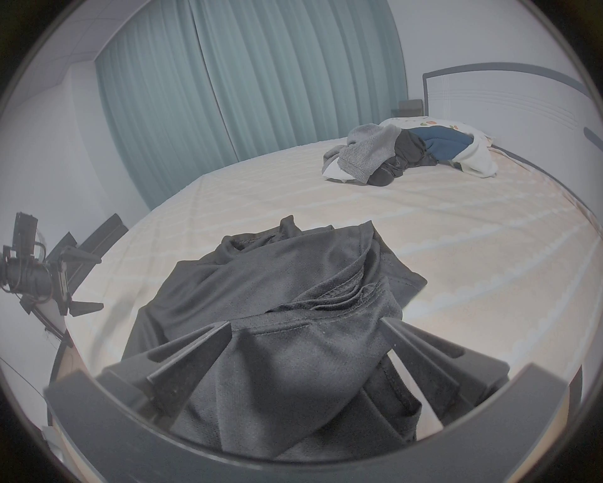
<question>Where along the depth axis is the point at (189, 134), counting from the camera? Reply in plain English.</question>
<answer>The point at (189, 134) sits 1240 millimetres from the camera.</answer>
<question>Can you tell how far the point at (421, 306) is from the camera? Reply in plain English.</question>
<answer>The point at (421, 306) has a depth from the camera of 123 millimetres.</answer>
<question>Can you tell if the point at (372, 297) is more than 200 millimetres away from the camera? Return a boolean.</question>
<answer>False</answer>
<question>The point at (186, 142) further away than the point at (379, 204)? Return a boolean.</question>
<answer>True</answer>
<question>Depth to the point at (184, 252), please. Reply in plain English.</question>
<answer>Judging by eye, the point at (184, 252) is 292 millimetres from the camera.</answer>
<question>Is the point at (283, 174) less than 1000 millimetres out from the lens? Return a boolean.</question>
<answer>True</answer>
